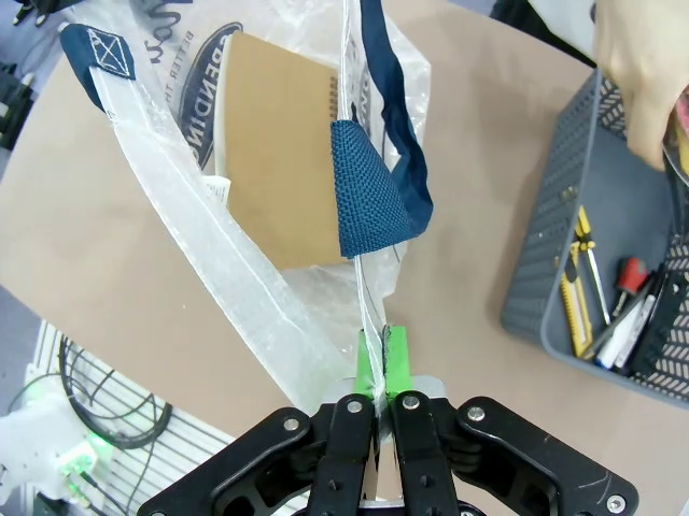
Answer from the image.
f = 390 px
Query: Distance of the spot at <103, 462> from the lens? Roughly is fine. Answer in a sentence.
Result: In camera coordinates, the spot at <103, 462> has a depth of 544 millimeters.
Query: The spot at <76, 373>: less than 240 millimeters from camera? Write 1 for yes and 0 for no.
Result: 0
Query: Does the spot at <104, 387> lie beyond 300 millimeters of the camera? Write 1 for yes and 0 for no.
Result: 1
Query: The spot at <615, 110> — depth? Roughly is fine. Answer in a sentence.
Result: The estimated depth of the spot at <615, 110> from the camera is 336 millimeters.
